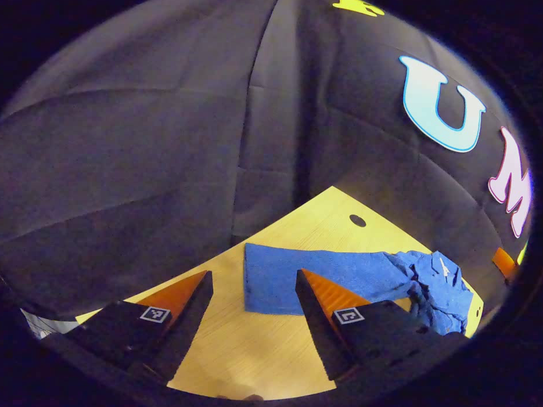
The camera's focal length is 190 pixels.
What depth does the camera see pixel (184, 318) at, in centimetres? Round it.
=> 7
depth from camera for pixel (328, 224)
Use centimetres. Round it.
=> 42
Estimate the distance between the camera and pixel (255, 222). Use centimetres. Round it.
=> 87
Which of these two is further from the camera: pixel (241, 313), pixel (262, 175)?
=> pixel (262, 175)
If I'm looking through this camera, how far away is pixel (238, 148), in centimetres? Round it.
=> 63
